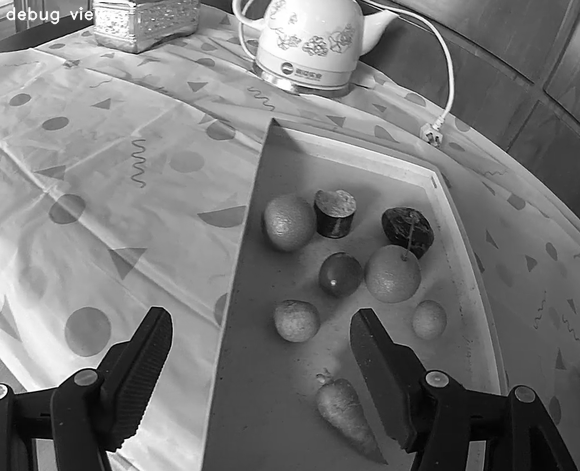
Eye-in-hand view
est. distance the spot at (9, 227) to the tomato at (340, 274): 24.3 centimetres
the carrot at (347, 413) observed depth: 15.0 centimetres
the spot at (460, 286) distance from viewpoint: 24.8 centimetres
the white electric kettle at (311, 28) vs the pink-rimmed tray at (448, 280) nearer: the pink-rimmed tray
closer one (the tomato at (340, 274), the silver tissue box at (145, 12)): the tomato
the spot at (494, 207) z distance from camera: 36.4 centimetres
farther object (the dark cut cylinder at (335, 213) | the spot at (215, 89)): the spot at (215, 89)
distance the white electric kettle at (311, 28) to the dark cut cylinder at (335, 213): 27.3 centimetres
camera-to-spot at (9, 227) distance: 17.7 centimetres
